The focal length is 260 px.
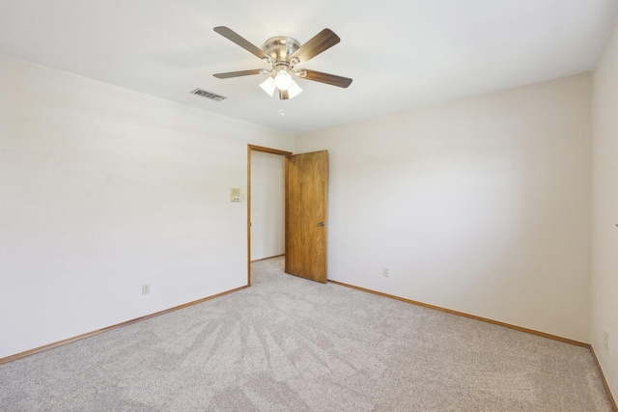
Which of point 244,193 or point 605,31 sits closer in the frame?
point 605,31

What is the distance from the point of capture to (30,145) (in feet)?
7.07

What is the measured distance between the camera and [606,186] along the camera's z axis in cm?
182

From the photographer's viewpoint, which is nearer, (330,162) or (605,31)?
(605,31)

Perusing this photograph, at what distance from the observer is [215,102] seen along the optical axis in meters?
3.04

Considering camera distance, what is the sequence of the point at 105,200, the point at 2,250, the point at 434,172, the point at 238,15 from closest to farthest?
the point at 238,15, the point at 2,250, the point at 105,200, the point at 434,172

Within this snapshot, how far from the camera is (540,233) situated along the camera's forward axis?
2.44 metres

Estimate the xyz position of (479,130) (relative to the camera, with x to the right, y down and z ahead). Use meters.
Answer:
(1.83, -0.81, 2.74)

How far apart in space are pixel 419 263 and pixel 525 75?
2.16m

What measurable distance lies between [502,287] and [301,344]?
2.13 m

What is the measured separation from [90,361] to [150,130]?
2.23 m

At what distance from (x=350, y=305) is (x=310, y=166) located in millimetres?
2146

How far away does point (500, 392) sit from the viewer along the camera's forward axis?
1734mm

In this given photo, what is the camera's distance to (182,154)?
3092 millimetres

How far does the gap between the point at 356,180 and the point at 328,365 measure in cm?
243

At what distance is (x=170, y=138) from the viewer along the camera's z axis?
299 centimetres

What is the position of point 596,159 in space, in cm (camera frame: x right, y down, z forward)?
(235, -38, 208)

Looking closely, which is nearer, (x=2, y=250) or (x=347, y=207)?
(x=2, y=250)

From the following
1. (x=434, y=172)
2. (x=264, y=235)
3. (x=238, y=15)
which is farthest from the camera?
(x=264, y=235)

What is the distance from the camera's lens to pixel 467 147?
9.23ft

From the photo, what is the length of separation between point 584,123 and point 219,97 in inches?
139

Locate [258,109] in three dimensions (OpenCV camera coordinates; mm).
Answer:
(-645, -1228, 3246)

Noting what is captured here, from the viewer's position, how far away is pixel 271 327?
2588 millimetres
